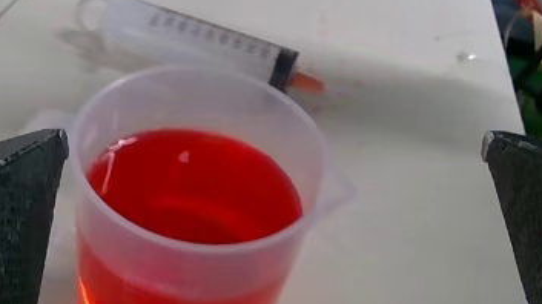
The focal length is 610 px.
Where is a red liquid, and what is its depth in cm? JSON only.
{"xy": [189, 185], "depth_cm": 25.0}
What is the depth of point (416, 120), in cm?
39.8
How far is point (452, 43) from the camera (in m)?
0.487
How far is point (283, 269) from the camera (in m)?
0.208
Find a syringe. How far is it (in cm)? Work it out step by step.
Location: (158, 34)
Edges: (77, 10), (317, 78)
Size in pixels = √((317 - 77)² + (78 - 10)²) = 249 px
Real size ≈ 17.2 cm
Depth = focal length × real size / size in pixels = 610 × 17.2 / 249 = 42.1 cm
